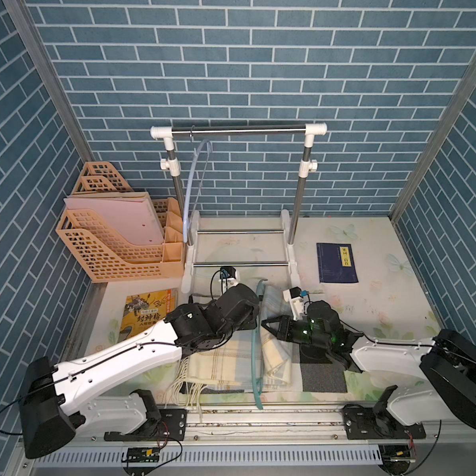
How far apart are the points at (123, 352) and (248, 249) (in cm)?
72.5
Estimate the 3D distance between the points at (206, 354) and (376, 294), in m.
0.62
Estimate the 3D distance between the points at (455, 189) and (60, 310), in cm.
129.1
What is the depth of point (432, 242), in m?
1.03
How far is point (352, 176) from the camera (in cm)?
111.7
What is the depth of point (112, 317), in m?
0.96
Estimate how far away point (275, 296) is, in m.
0.91
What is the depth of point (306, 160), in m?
0.80
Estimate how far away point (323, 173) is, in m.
1.11
